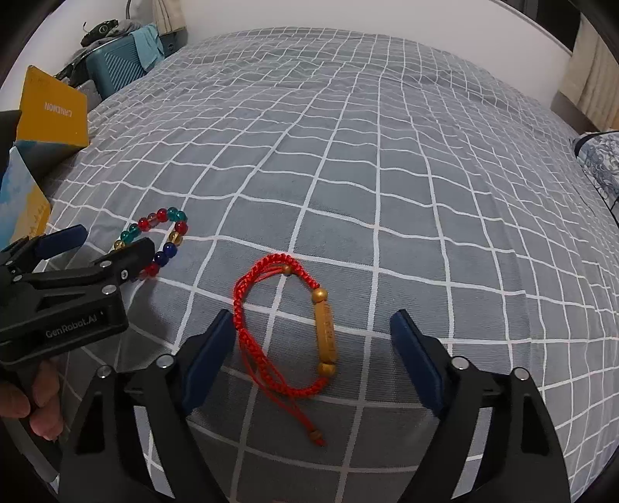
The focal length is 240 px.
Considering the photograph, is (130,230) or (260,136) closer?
(130,230)

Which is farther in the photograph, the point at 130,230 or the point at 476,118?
the point at 476,118

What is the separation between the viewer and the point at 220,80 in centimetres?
39.3

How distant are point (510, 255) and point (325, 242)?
15.1cm

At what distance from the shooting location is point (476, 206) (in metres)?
0.178

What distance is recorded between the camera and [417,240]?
5.89 inches

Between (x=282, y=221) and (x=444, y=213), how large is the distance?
125 millimetres

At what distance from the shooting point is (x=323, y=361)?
101 millimetres

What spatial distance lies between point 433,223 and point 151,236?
0.210 m

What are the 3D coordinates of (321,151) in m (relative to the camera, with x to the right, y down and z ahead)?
(0.005, -0.093, 0.206)

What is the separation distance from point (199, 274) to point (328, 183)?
11.1 centimetres

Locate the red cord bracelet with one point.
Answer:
[286,329]

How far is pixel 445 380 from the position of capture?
62 mm

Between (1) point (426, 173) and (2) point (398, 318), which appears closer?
(2) point (398, 318)

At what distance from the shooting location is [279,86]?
363mm

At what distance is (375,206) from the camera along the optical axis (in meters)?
0.165

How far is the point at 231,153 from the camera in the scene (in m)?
0.199

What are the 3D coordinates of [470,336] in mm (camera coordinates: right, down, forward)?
(91, 49, 113)
